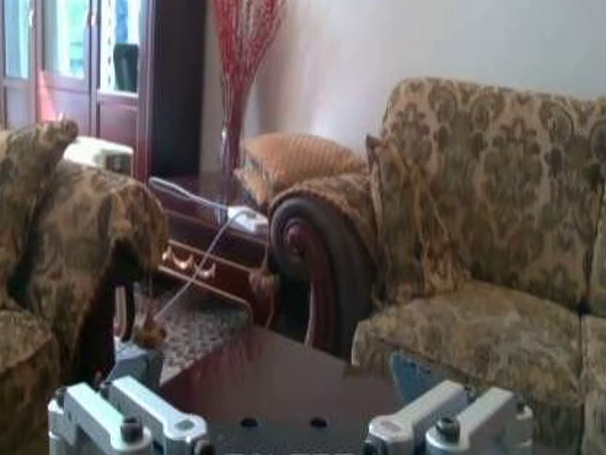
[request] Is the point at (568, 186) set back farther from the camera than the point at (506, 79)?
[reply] no
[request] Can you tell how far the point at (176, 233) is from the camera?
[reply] around 5.7 feet
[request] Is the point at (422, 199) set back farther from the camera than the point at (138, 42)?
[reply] no
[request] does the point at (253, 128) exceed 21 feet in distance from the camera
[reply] no
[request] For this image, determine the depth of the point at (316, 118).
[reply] around 7.8 feet
